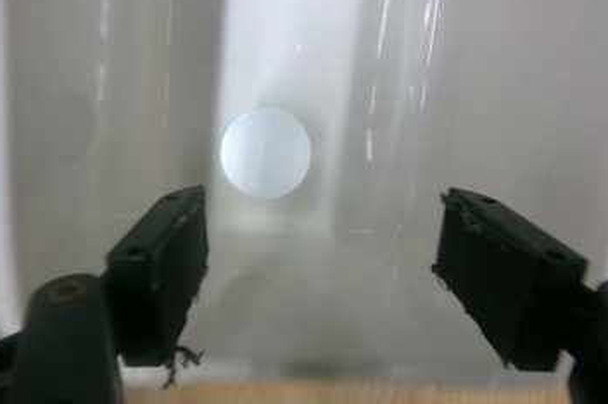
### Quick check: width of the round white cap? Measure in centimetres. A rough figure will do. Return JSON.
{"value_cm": 4}

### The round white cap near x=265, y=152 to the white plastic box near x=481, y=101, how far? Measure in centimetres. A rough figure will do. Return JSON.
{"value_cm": 14}

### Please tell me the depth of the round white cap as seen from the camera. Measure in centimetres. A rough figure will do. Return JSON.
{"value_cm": 17}

